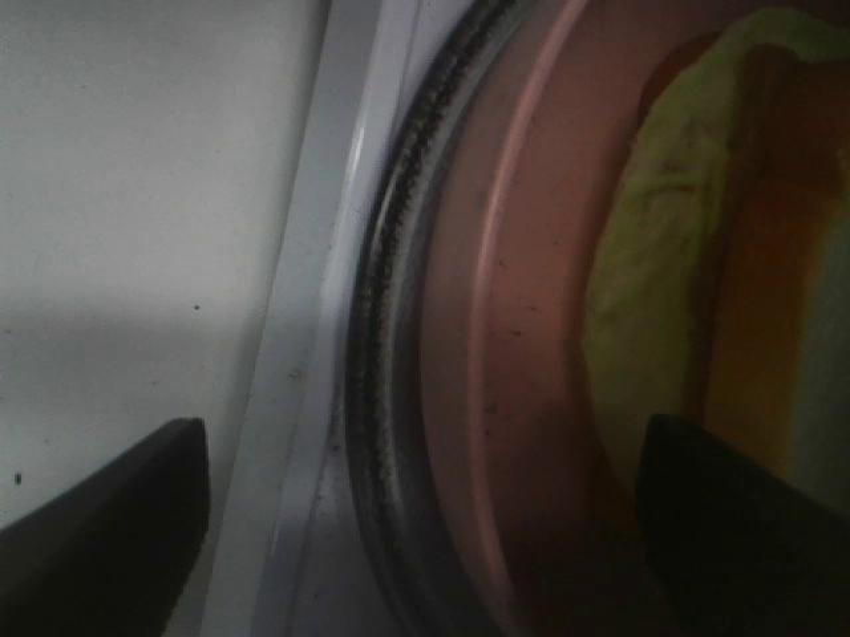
The lateral correction needed for the sandwich near (664, 305) is to the right.
Relative to the jaws, the side-to-side position of the plate near (530, 333) is 2.6 cm to the right.
